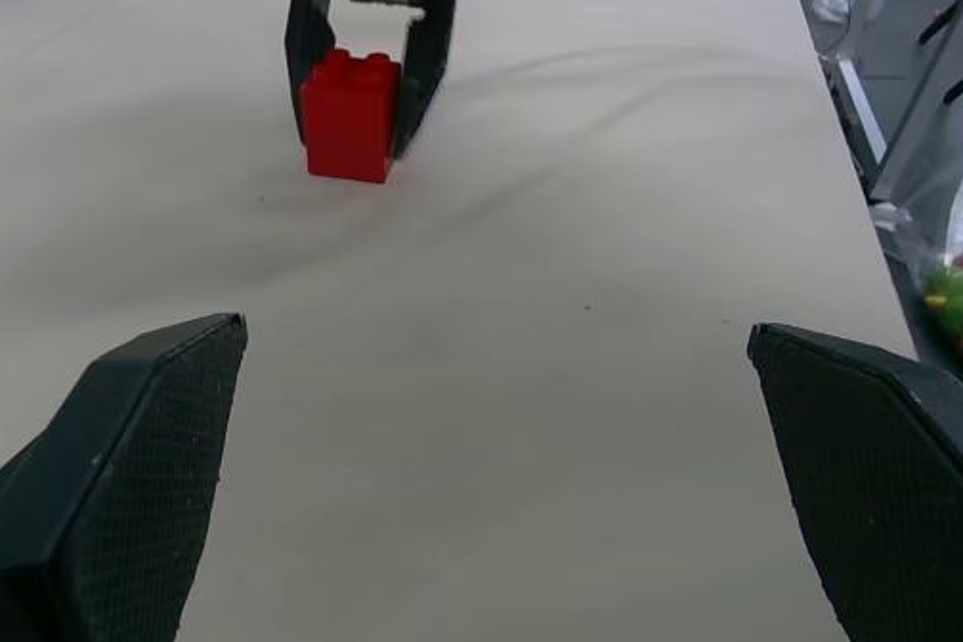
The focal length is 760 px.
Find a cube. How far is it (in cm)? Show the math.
Position in the image: (354, 121)
Opposite edges: (341, 177), (353, 58)
Size in the image = sqrt((353 - 341)^2 + (177 - 58)^2) = 120 px
Physical size ≈ 4.6 cm
Depth = focal length * physical size / size in the image = 760 * 4.6 / 120 = 29.1 cm
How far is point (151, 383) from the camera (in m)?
0.072
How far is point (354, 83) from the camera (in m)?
0.277
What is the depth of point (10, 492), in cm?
6.1
